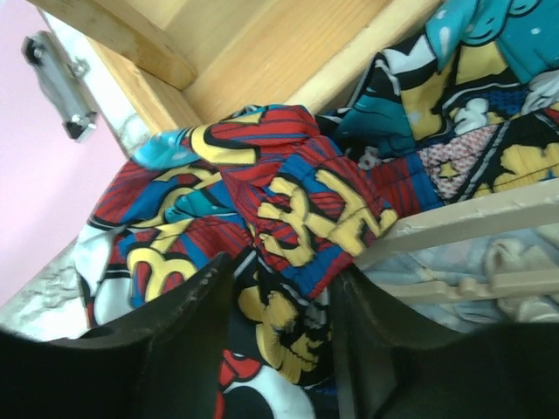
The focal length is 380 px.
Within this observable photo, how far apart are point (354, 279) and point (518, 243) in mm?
118

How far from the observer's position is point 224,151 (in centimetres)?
13.7

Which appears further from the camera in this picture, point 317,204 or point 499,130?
point 499,130

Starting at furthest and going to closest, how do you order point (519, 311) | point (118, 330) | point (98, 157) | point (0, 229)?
point (0, 229), point (98, 157), point (519, 311), point (118, 330)

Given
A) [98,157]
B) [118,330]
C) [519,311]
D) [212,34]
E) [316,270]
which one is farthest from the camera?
[98,157]

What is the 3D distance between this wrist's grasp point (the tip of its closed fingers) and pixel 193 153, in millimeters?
55

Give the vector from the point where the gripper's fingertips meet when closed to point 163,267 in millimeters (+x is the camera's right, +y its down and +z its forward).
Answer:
(-56, 7, 34)

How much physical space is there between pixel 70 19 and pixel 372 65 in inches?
5.56

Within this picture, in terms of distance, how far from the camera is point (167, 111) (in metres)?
0.21

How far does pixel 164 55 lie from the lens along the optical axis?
0.23 m

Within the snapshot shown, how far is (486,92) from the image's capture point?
0.592 feet

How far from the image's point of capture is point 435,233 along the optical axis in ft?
0.36

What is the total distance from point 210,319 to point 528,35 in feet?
0.56

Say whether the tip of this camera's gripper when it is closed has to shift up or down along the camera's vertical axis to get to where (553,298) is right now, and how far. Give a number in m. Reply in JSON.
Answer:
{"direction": "down", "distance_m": 0.021}

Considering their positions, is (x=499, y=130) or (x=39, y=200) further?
(x=39, y=200)

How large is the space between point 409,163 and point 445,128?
0.083ft

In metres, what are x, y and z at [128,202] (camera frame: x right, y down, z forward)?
(-0.074, -0.003, 0.191)

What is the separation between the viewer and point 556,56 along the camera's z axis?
155mm

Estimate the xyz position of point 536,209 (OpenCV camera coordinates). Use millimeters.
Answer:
(65, 0, 91)

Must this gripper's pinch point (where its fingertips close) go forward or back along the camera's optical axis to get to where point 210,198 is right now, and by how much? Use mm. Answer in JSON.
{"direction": "forward", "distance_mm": 40}

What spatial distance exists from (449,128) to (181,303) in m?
0.16

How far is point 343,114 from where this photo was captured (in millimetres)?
182

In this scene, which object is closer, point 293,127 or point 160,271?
point 293,127

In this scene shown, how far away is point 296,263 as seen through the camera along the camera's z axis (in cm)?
12.2

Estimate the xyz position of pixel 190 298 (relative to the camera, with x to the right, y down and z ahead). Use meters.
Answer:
(-0.021, 0.022, 0.092)

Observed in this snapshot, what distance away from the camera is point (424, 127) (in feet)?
0.57

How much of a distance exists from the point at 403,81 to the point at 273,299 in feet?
0.34
